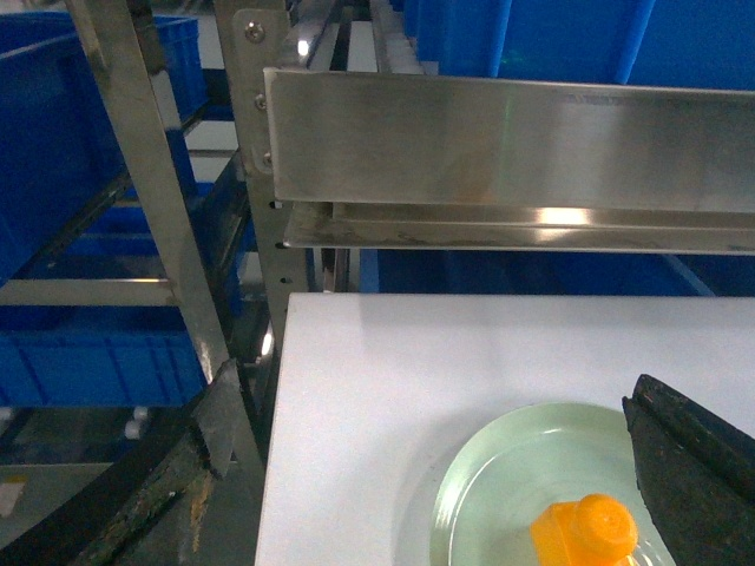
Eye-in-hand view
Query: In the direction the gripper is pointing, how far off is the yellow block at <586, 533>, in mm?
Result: The along-axis distance from the fingertips to the yellow block at <586, 533> works out to 44 millimeters.
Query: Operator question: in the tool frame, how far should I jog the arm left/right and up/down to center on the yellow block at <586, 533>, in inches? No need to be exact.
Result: The sideways and vertical offset from the gripper's axis to the yellow block at <586, 533> is 3 inches right and 5 inches down.
